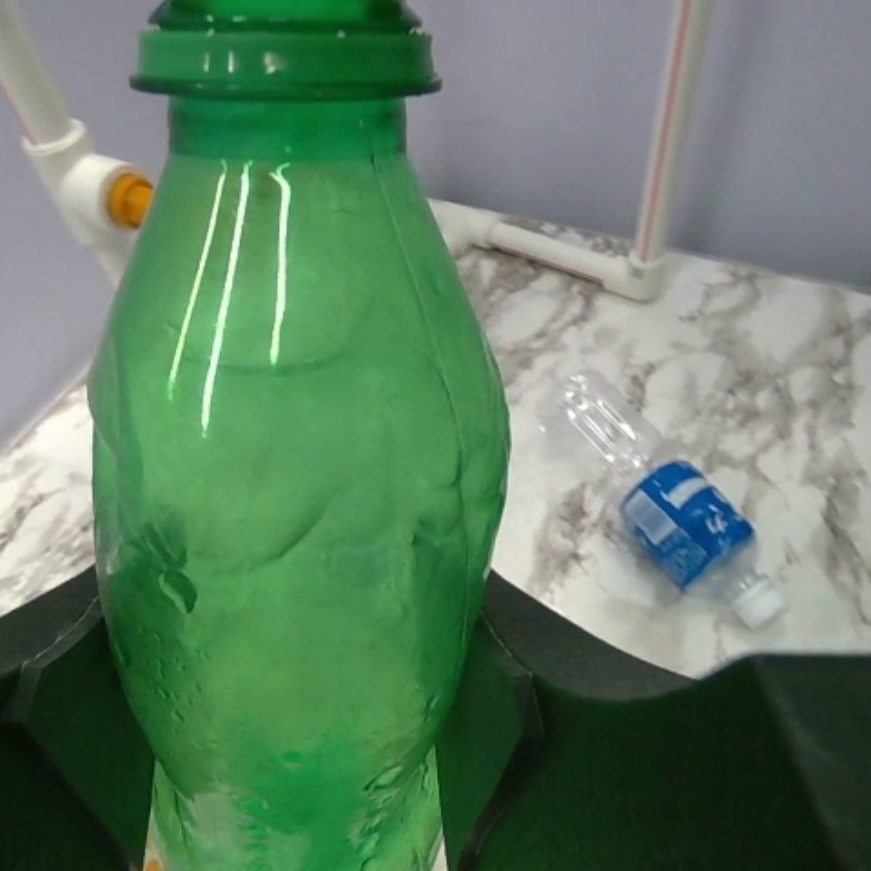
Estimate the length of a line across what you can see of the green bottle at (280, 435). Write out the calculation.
Actual span ≈ 4.9 cm
Opposite edges: (95, 435), (507, 435)
Span in the image = 507 − 95 = 412 px
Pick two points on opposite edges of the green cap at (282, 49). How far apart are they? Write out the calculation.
Actual span ≈ 2.8 cm
Opposite edges: (140, 49), (429, 49)
Span in the image = 429 − 140 = 289 px
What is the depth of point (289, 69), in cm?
6.2
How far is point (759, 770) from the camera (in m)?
0.038
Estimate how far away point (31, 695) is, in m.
0.070
